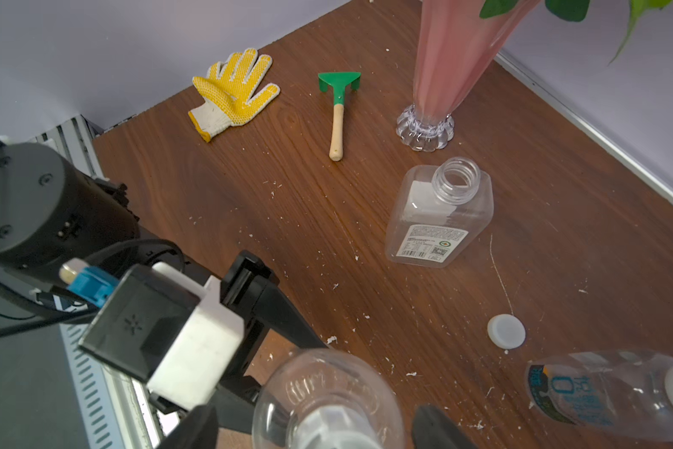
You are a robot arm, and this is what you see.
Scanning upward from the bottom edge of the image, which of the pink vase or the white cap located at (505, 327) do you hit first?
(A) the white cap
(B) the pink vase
(A)
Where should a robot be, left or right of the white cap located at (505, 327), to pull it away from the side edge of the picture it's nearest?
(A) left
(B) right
(A)
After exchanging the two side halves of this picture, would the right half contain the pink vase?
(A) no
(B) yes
(A)
